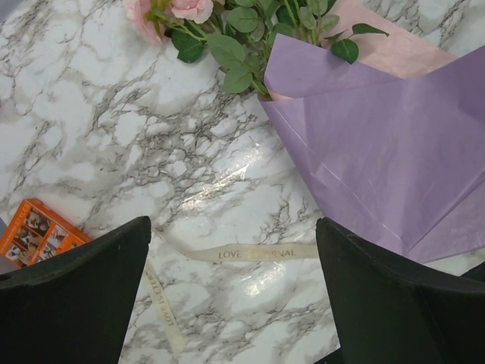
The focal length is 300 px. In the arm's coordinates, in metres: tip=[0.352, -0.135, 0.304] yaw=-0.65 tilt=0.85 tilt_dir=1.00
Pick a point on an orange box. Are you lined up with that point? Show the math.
Orange box: at (38, 234)
Going straight down, the gripper lands at: (258, 192)
Gap right in the picture ≈ -0.334 m
Gap up in the picture ≈ -0.063 m
Picture right, in the arm's axes = (cos(yaw), sin(yaw)) = (cos(-0.65), sin(-0.65)) = (0.796, -0.605)
Picture up, in the arm's axes = (-sin(yaw), cos(yaw)) = (0.605, 0.796)
Move = gap right × picture right + gap up × picture up = -0.334 × (0.796, -0.605) + (-0.063) × (0.605, 0.796) = (-0.304, 0.152) m
Goal = tip + move = (0.352, -0.135) + (-0.304, 0.152) = (0.048, 0.017) m
Distance to move = √((-0.304)² + 0.152²) = 0.340 m
Lined up (within 0.02 m)? 0.340 ≥ 0.02, so no
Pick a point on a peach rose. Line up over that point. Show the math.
Peach rose: at (201, 11)
Going straight down, the gripper lands at: (258, 192)
Gap right in the picture ≈ -0.068 m
Gap up in the picture ≈ 0.231 m
Picture right, in the arm's axes = (cos(yaw), sin(yaw)) = (cos(-0.65), sin(-0.65)) = (0.796, -0.605)
Picture up, in the arm's axes = (-sin(yaw), cos(yaw)) = (0.605, 0.796)
Move = gap right × picture right + gap up × picture up = -0.068 × (0.796, -0.605) + 0.231 × (0.605, 0.796) = (0.086, 0.225) m
Goal = tip + move = (0.352, -0.135) + (0.086, 0.225) = (0.438, 0.090) m
Distance to move = √(0.086² + 0.225²) = 0.241 m
Already lined up (within 0.02 m)? 0.241 ≥ 0.02, so no
